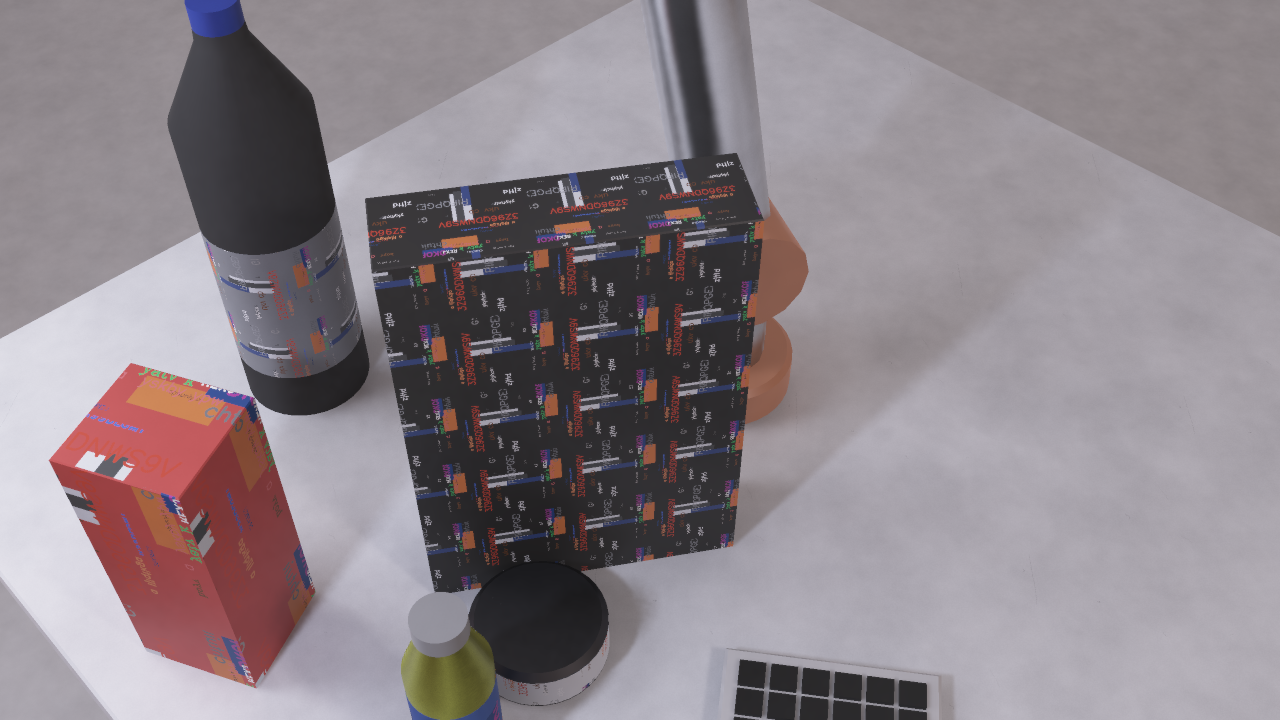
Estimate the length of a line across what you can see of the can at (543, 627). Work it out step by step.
Real size ≈ 8.7 cm
Endpoints: (518, 565), (572, 697)
Apparent size = sqrt((572 - 518)^2 + (697 - 565)^2) = 143 px
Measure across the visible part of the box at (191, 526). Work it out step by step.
Real size ≈ 10.8 cm
Endpoints: (106, 570), (280, 481)
Apparent size = sqrt((280 - 106)^2 + (570 - 481)^2) = 195 px
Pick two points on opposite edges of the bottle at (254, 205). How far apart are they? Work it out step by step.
Real size ≈ 8.5 cm
Endpoints: (196, 218), (332, 189)
Apparent size = sqrt((332 - 196)^2 + (218 - 189)^2) = 139 px
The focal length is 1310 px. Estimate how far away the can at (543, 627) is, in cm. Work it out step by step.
Depth = focal length * real size / apparent size = 1310 * 8.7 / 143 = 79.7 cm
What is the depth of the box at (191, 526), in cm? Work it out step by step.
Depth = focal length * real size / apparent size = 1310 * 10.8 / 195 = 72.6 cm
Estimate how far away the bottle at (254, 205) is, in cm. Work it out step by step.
Depth = focal length * real size / apparent size = 1310 * 8.5 / 139 = 80.1 cm
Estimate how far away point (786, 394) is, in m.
0.958
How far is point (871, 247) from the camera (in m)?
1.069
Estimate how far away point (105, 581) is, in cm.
84.5
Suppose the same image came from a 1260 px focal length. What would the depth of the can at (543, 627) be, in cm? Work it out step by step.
Depth = focal length * real size / apparent size = 1260 * 8.7 / 143 = 76.7 cm
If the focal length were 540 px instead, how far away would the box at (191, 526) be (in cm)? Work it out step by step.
Depth = focal length * real size / apparent size = 540 * 10.8 / 195 = 29.9 cm
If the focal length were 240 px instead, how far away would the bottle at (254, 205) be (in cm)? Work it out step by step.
Depth = focal length * real size / apparent size = 240 * 8.5 / 139 = 14.7 cm
